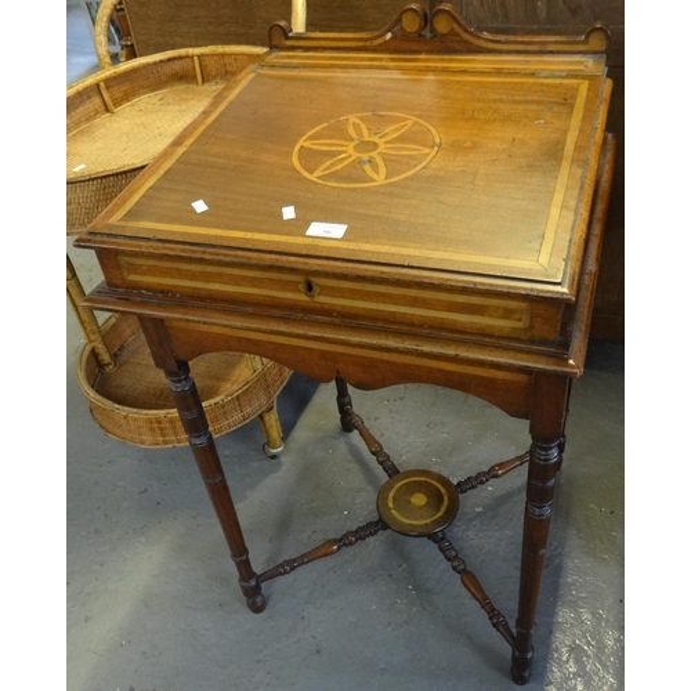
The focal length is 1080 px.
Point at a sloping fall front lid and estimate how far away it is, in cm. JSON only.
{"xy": [390, 165], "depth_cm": 126.6}
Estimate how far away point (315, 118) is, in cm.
138.0
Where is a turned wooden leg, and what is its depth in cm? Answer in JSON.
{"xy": [539, 510], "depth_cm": 128.3}
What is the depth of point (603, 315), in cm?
209.2
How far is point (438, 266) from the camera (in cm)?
111.4
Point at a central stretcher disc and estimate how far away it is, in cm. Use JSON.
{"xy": [418, 502], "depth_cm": 171.4}
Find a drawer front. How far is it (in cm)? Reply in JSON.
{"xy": [344, 296], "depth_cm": 117.3}
